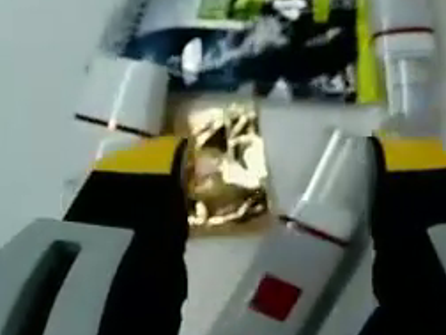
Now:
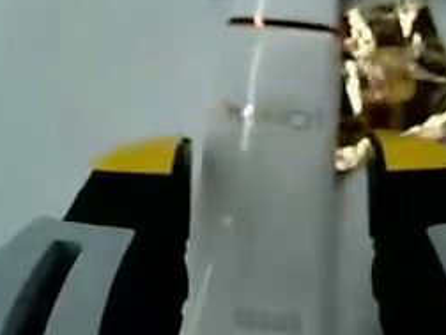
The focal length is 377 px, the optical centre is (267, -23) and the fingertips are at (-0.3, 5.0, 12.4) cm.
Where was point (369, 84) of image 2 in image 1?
[191, 177]
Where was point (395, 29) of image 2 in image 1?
[219, 133]
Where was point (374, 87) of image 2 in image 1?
[193, 182]
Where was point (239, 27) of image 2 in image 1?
[82, 122]
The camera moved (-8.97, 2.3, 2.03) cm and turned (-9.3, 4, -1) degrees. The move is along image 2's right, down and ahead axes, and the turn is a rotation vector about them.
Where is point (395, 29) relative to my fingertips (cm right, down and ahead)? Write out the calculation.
In image 1: (219, 133)
Lens distortion: large, but it has little effect on this depth
Without the rotation = (219, 133) rotated by (9.3, -4, 1) degrees = (193, 66)
Parallax in x = 193 - 395 = -202 px
Pixels from centre = 193 - 267 = -74 px
Depth = (focal length · move right - pixels from centre · move ahead) / parallax = (377 · (-8.97) - (-74) · 2.03) / (-202) = (-3381.69 - (-150.22)) / (-202) = -3231.47 / (-202) = 16.0 cm
Right of the camera ≈ 5.7 cm
Down from the camera ≈ 2.3 cm
From the fingertips = (right, down, depth) - fingertips = (5.7, 2.3, 16.0) - (-0.3, 5.0, 12.4) = (6.0, -2.7, 3.6) cm
Would the fingertips close on that exact spot? no
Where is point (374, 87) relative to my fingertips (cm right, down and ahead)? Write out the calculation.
In image 1: (193, 182)
Lens distortion: too large to triangulate
Depth ≈ 13.9 cm
Right of the camera ≈ 4.2 cm
Down from the camera ≈ 4.3 cm
From the fingertips = (right, down, depth) - fingertips = (4.2, 4.3, 13.9) - (-0.3, 5.0, 12.4) = (4.5, -0.7, 1.5) cm
Would the fingertips close on that exact spot? maybe
